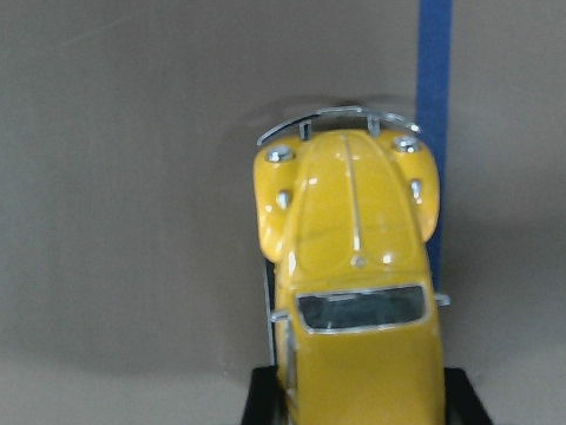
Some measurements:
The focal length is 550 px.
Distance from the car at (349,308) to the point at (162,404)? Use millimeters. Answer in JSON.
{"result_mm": 79}
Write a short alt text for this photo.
A yellow toy car seen from above on a grey surface with a blue stripe.
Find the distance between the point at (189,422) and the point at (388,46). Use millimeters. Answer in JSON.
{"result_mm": 131}
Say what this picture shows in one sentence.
A close overhead view shows a shiny yellow toy car with silver trim, lying on a grey surface beside a blue line, with dark gripper parts at the bottom edge.
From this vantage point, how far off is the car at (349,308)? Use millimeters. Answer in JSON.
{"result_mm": 129}
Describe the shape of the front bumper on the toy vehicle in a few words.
A thin, curved bar
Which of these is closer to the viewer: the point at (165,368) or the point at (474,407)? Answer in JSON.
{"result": "point at (474,407)"}
